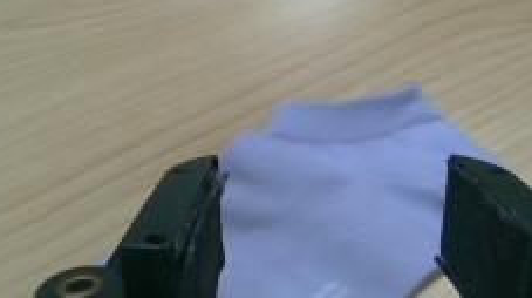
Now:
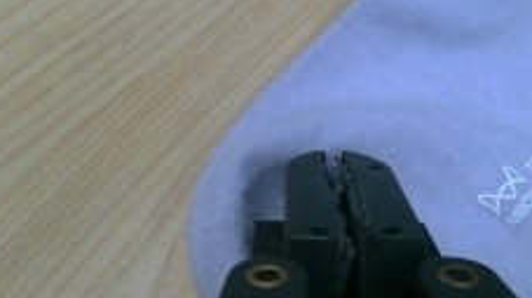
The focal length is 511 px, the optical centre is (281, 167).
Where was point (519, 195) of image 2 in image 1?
moved
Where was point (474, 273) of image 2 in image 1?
on the gripper
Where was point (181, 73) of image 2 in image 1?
out of view
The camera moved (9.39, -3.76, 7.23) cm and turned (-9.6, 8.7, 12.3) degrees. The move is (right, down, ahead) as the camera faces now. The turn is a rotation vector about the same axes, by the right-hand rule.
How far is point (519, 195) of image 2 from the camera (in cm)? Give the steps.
In image 1: it moved, so can't triangulate
Estimated depth ~ 10.0 cm
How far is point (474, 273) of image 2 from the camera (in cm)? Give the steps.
In image 1: it moves with the camera, so can't triangulate
Estimated depth ~ 7.0 cm
